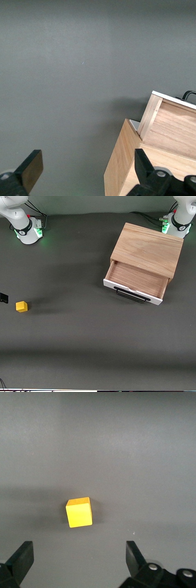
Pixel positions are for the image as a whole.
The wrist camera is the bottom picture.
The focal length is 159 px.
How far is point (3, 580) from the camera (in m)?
0.088
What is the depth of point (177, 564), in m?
0.418
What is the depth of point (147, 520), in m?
0.390
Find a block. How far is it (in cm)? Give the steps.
Pixel: (79, 512)
Opposite edges: (67, 514), (91, 510)
Size in the image = sqrt((91 - 67)^2 + (514 - 510)^2) = 24 px
True size: about 5.2 cm
Depth = focal length * true size / size in the image = 159 * 5.2 / 24 = 34.5 cm
